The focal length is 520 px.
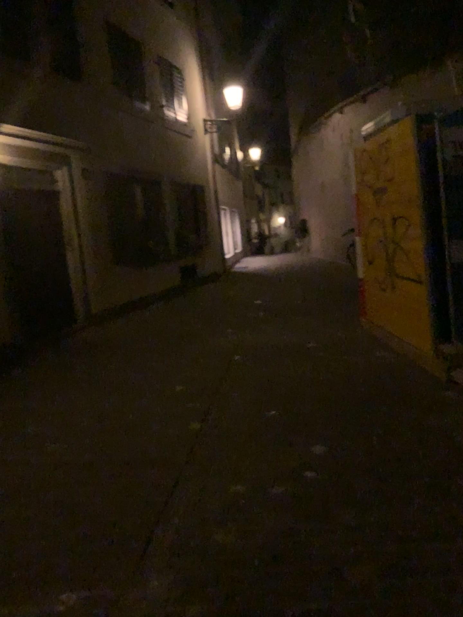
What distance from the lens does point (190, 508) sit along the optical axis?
282 cm

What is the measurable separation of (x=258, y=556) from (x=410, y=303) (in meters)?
3.21

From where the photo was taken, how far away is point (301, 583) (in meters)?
2.13

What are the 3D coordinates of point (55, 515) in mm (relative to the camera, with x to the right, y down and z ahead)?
(-970, 1187, 2879)

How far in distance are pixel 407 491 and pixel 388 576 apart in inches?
26.2

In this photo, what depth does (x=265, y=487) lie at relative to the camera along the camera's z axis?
2.95m

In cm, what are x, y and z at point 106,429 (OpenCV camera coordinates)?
(-97, 100, 406)

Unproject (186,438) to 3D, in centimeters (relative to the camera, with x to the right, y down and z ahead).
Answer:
(-33, 100, 378)

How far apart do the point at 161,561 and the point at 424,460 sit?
159 centimetres

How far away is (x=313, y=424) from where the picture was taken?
3771mm

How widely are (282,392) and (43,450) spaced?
78.7 inches

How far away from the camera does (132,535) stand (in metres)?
2.64

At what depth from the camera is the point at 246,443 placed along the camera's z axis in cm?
358

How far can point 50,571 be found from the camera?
2410mm

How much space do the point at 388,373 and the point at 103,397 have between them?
2608 millimetres

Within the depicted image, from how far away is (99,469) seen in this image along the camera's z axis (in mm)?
3385

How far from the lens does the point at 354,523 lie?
250 centimetres
